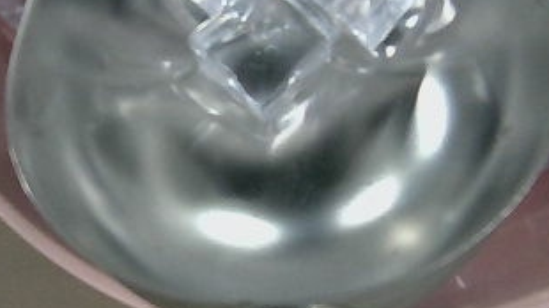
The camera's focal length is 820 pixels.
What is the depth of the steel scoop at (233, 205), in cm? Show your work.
True size ≈ 8.2 cm
Edge pixels: (36, 205), (512, 205)
Size in the image = 512 - 36 = 476 px
Depth = focal length × true size / size in the image = 820 × 8.2 / 476 = 14.1 cm
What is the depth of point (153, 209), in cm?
13.6
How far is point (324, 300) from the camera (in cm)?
13.4
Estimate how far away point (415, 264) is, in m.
0.137
